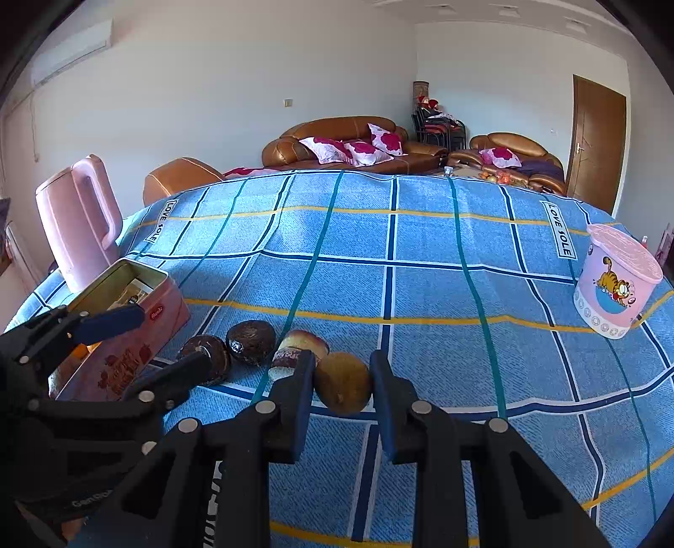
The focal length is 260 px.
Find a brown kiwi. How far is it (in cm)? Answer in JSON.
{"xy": [342, 383], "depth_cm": 10.3}
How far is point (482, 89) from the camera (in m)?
2.48
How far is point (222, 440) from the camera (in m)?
0.06
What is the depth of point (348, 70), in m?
2.33
